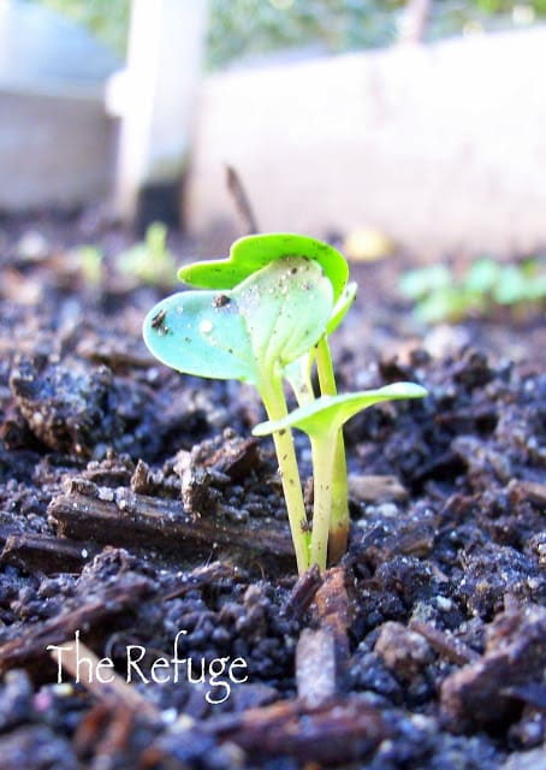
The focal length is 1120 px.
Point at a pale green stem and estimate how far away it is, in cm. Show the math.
Position in the image: (337, 461)
Edge pixels: (325, 336), (342, 555)
Size in pixels = √((342 - 325)² + (555 - 336)²) = 220 px
Physical size ≈ 2.5 cm
Distance from the camera = focal length · physical size / size in pixels = 1120 · 2.5 / 220 = 12.7 cm
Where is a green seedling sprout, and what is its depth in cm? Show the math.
Position in the image: (271, 351)
Edge pixels: (235, 243), (345, 546)
Size in pixels = √((345 - 235)² + (546 - 243)²) = 322 px
Physical size ≈ 3.4 cm
Distance from the camera = focal length · physical size / size in pixels = 1120 · 3.4 / 322 = 11.8 cm
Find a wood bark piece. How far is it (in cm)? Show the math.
Position in the image: (159, 523)
Edge pixels: (48, 509), (291, 545)
Size in pixels = √((291 - 48)² + (545 - 509)²) = 246 px
Physical size ≈ 2.8 cm
Distance from the camera = focal length · physical size / size in pixels = 1120 · 2.8 / 246 = 12.7 cm
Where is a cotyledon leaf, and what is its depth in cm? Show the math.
Position in the image: (244, 323)
Edge pixels: (150, 349), (331, 298)
Size in pixels = √((331 - 150)² + (349 - 298)²) = 188 px
Physical size ≈ 2.0 cm
Distance from the camera = focal length · physical size / size in pixels = 1120 · 2.0 / 188 = 11.9 cm
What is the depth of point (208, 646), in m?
0.110
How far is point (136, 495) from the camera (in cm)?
12.8
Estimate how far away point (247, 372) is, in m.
0.115
